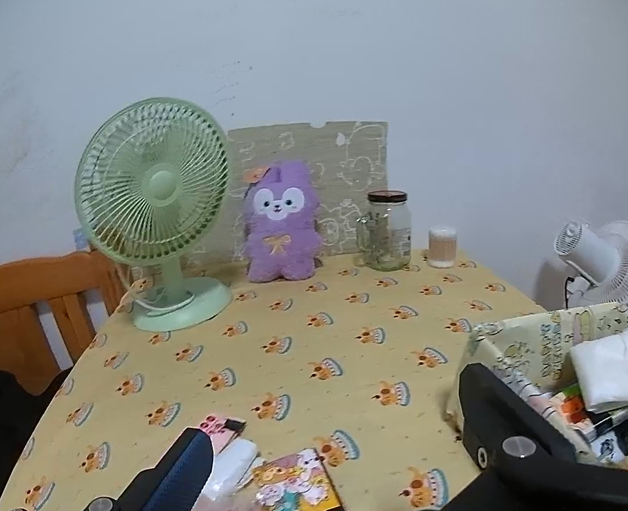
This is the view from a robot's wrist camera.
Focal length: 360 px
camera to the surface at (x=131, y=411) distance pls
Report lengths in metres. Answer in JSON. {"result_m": 0.324}
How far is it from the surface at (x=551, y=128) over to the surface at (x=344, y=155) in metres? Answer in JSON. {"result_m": 0.539}
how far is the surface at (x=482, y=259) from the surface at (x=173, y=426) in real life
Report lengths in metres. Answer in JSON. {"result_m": 0.760}
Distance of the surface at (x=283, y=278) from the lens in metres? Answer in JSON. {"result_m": 0.651}
